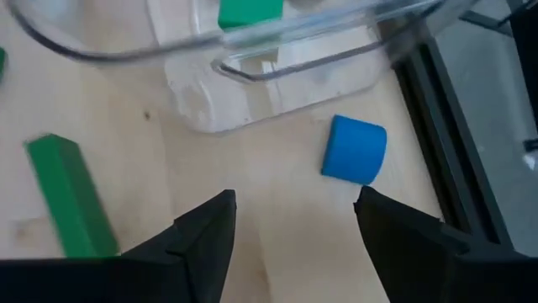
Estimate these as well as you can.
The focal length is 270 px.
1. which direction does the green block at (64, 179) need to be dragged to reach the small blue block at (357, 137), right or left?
Right
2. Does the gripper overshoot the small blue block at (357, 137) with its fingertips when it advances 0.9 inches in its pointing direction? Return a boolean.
False
